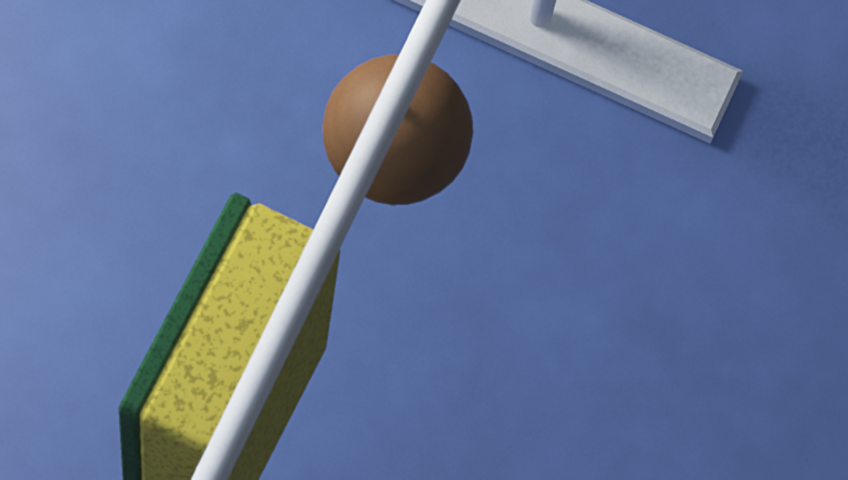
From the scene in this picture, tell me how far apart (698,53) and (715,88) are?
0.051ft

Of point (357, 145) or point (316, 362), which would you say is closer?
point (357, 145)

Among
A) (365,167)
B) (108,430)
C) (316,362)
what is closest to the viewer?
(365,167)

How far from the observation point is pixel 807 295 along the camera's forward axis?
1.460 metres

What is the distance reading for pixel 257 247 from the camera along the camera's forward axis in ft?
3.413

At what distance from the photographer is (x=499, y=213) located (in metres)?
1.462

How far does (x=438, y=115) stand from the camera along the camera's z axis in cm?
106.0

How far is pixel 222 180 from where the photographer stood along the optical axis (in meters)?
1.459

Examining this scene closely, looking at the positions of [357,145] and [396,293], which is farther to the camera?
[396,293]

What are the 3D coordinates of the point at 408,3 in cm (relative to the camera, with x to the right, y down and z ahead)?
(-0.6, -9.2, 147.7)

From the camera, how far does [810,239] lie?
4.810 feet

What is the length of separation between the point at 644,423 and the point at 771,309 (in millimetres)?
67

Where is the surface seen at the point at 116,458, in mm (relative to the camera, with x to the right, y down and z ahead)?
(-115, 82, 1425)

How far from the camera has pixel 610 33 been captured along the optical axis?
1472 millimetres

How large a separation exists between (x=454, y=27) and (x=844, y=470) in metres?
0.228

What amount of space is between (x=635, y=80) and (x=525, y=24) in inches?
1.88

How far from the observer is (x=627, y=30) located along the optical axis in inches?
57.99
